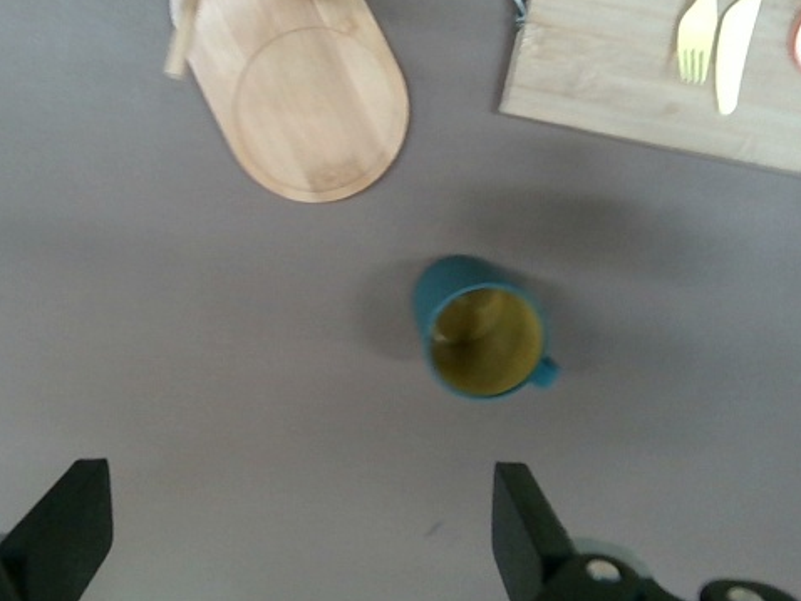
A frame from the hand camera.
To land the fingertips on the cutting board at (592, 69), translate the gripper 7.5 inches right, 6.6 inches up and 12.7 inches forward.
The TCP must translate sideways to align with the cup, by 4.8 inches right.
